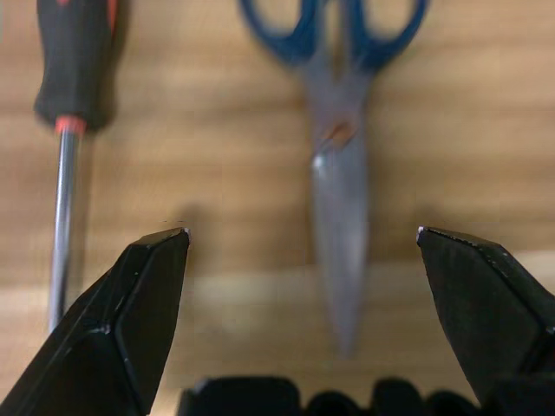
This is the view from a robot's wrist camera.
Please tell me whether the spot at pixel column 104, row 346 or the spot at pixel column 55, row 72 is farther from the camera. spot at pixel column 55, row 72
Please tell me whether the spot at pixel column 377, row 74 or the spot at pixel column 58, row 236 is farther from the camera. spot at pixel column 377, row 74
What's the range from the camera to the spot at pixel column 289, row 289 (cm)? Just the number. 11.0
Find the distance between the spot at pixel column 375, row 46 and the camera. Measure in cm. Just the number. 12.1
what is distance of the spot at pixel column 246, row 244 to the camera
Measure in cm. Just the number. 11.4
